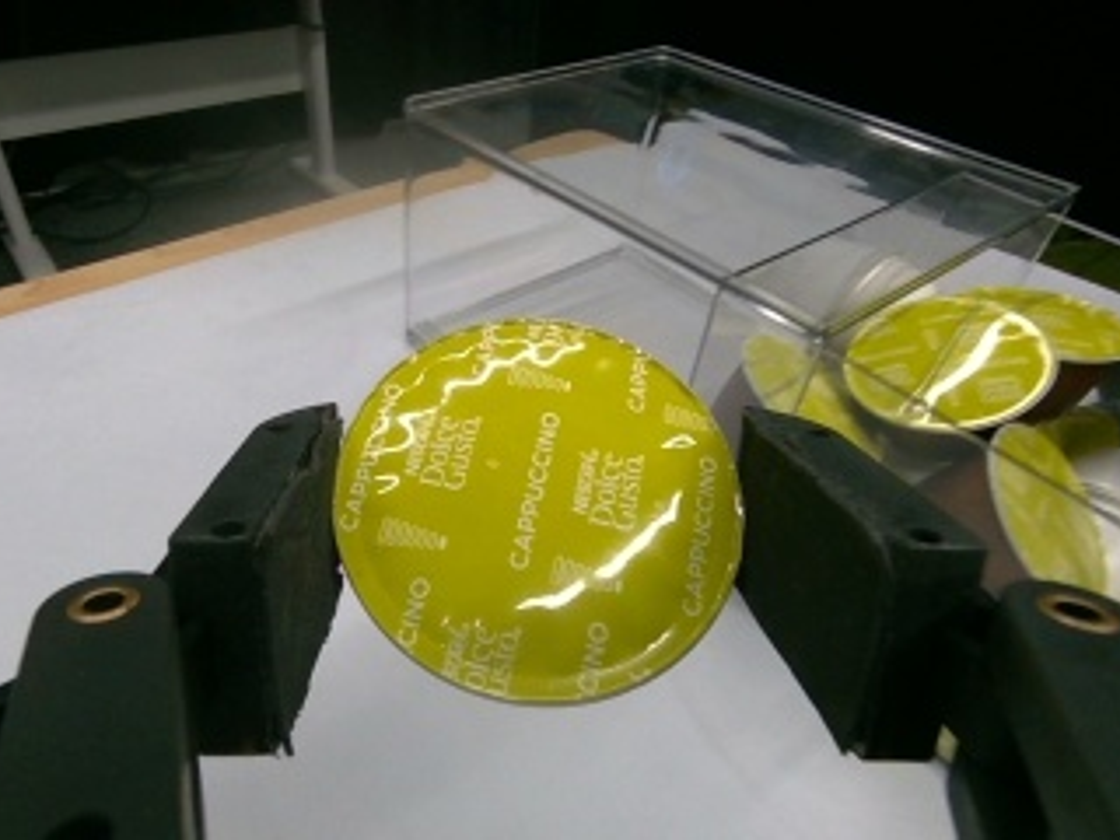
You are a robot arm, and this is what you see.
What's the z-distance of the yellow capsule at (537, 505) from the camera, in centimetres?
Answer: 9.2 centimetres
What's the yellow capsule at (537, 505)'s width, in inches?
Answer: 2.0 inches
